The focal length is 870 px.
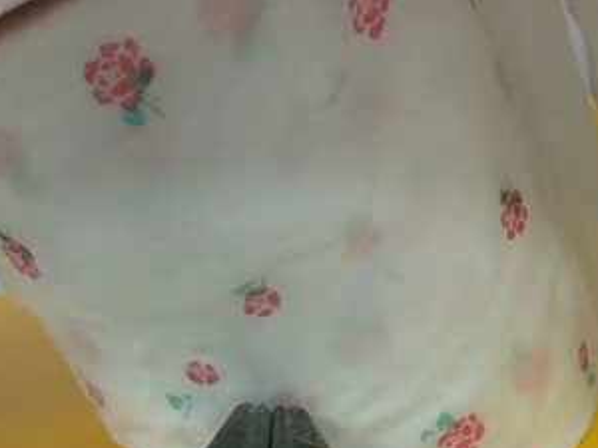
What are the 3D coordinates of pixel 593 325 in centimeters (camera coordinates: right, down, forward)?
(5.8, 2.0, 16.9)

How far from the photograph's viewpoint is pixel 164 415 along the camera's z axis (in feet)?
0.486

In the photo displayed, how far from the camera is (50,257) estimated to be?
0.415 ft

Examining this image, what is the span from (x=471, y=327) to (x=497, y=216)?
0.062ft

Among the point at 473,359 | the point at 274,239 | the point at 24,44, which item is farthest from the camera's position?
the point at 473,359

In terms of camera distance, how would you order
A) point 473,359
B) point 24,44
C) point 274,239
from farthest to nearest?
point 473,359 → point 274,239 → point 24,44

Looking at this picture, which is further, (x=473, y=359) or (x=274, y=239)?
(x=473, y=359)

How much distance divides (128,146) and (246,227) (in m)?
0.020

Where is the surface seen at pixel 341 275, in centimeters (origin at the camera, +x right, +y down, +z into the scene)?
(0.6, 0.8, 13.2)

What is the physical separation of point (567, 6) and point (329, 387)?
7.0cm

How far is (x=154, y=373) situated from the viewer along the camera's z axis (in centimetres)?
14.1

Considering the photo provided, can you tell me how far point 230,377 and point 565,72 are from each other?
0.074m

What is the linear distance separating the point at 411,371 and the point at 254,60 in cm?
6.0

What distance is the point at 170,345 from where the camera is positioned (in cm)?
13.6

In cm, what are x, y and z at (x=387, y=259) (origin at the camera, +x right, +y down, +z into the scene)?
(1.3, 0.6, 13.3)

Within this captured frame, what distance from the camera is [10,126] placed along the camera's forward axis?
0.110 meters

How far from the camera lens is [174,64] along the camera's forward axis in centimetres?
10.8

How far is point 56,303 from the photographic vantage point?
0.444ft

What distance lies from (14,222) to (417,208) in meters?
0.059

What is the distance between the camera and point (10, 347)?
328 mm

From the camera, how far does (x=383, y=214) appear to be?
13.0 centimetres

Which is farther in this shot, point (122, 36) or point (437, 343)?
point (437, 343)

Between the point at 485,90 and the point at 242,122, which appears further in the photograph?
the point at 485,90
